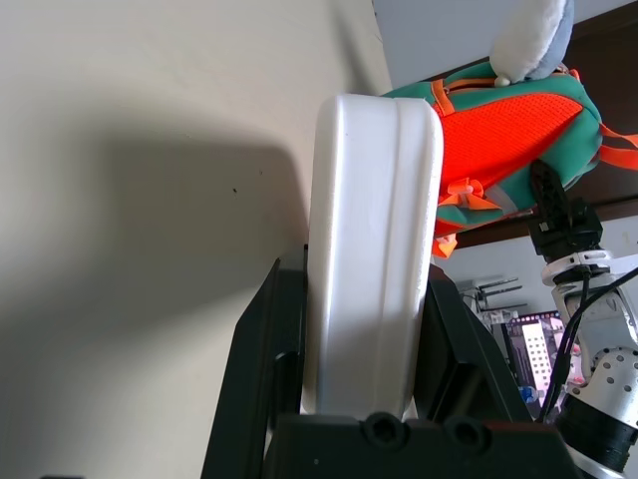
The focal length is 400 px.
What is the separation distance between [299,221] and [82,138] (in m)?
0.171

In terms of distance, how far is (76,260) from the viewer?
13.0 centimetres

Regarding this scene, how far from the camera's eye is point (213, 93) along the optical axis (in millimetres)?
223

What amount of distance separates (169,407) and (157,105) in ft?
0.427

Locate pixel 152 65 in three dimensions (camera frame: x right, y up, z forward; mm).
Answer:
(-77, 81, 180)

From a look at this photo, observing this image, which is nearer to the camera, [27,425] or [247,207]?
[27,425]

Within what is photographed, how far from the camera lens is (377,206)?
0.300ft

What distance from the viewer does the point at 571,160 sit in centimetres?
44.3

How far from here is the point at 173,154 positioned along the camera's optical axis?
18.3cm

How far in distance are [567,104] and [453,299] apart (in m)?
0.434

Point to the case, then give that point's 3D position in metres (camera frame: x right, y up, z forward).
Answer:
(374,250), at (0.013, -0.002, 0.093)

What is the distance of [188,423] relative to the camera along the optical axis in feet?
0.523

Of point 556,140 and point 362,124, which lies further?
point 556,140

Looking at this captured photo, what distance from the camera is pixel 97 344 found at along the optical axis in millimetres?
133

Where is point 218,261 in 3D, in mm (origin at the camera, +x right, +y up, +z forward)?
(-51, -10, 200)

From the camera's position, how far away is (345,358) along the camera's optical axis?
0.323 feet

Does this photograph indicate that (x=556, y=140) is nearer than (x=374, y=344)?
No

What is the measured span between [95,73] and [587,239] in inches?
17.41
